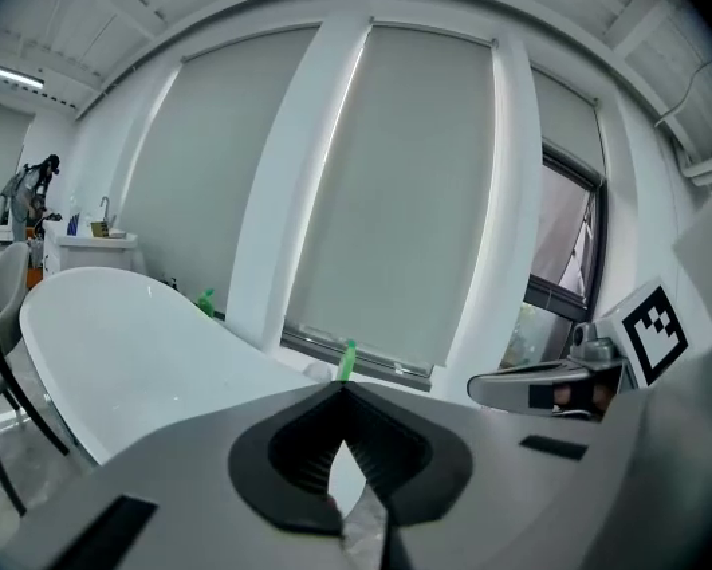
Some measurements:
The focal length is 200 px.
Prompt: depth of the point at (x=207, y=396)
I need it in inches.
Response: About 26.1 in from the camera.

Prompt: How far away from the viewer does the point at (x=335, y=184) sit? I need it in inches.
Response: It's roughly 32.5 in from the lens.

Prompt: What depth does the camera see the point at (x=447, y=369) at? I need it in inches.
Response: Looks like 32.9 in.

